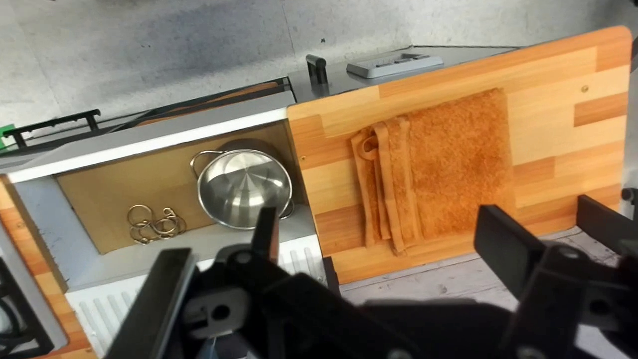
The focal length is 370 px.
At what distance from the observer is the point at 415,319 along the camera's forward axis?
0.086 metres

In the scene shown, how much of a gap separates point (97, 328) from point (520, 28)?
44.20 inches

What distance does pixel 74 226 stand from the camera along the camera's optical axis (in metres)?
0.500

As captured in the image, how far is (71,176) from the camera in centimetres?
49.1

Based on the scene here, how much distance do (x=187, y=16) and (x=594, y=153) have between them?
2.839 feet

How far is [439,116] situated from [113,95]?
0.844 m

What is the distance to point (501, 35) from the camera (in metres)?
0.965

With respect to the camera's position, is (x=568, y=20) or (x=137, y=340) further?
(x=568, y=20)

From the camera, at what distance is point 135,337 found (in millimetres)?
78

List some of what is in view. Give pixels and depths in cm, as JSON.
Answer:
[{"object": "white rectangular sink basin", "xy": [149, 144], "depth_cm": 42.7}]

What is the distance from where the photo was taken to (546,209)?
479mm

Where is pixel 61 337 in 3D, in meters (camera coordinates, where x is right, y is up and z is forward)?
(-0.328, -0.202, 0.466)

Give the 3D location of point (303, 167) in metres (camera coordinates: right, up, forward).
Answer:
(-0.018, 0.014, 0.431)

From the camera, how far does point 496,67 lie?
412mm

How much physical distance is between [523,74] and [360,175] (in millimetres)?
217

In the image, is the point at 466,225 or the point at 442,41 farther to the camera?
the point at 442,41

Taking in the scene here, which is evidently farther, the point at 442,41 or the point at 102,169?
the point at 442,41

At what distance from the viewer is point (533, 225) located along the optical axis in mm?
486
